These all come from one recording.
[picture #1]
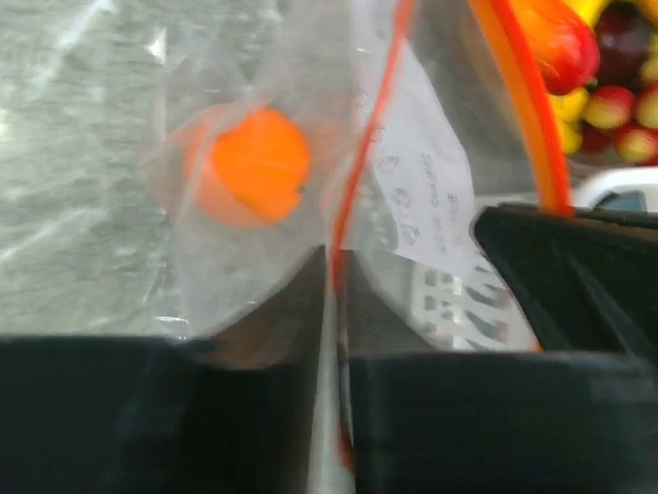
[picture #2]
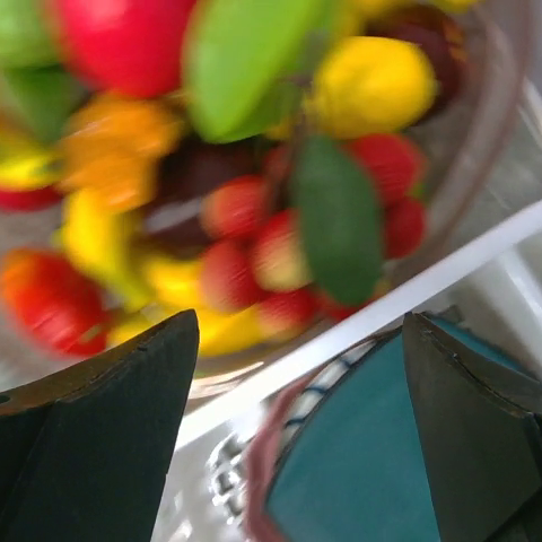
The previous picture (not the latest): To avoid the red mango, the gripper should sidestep left.
